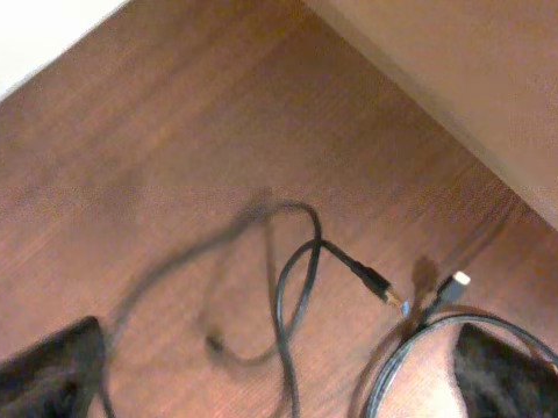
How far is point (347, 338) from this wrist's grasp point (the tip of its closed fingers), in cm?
23.2

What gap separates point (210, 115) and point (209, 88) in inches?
1.08

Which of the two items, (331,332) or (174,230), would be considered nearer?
(331,332)

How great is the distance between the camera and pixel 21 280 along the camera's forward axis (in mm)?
332

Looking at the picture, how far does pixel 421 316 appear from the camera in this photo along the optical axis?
30.9 centimetres

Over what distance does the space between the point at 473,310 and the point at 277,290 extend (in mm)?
163

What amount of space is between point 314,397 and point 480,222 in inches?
7.98

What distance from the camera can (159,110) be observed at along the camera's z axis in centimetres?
35.7

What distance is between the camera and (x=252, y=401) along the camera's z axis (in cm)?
30.3

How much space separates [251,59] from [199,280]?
214mm

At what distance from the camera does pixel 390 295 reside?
0.314 metres

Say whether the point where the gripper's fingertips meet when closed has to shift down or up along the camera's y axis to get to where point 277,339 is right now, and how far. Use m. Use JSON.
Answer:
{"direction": "down", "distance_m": 0.073}

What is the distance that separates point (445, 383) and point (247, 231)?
0.203 meters

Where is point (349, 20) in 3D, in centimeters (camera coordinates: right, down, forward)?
(6.7, -18.0, 35.7)

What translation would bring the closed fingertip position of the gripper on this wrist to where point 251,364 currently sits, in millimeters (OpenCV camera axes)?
(-23, 93, 214)

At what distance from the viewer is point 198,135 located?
13.81 inches

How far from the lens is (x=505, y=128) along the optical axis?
11.80 inches

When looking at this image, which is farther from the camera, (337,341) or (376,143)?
(376,143)

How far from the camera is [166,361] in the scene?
1.024 ft

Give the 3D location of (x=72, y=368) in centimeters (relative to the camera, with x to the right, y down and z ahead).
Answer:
(-4.5, 3.5, 8.2)

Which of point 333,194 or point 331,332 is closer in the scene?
point 331,332

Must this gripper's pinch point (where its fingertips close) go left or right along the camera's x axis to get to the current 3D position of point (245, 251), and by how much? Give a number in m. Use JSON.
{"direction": "left", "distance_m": 0.029}

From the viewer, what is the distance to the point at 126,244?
1.094ft

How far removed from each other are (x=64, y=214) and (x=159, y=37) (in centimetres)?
19.3

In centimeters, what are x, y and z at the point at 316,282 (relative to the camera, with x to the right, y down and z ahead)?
(3.2, 6.2, 31.9)
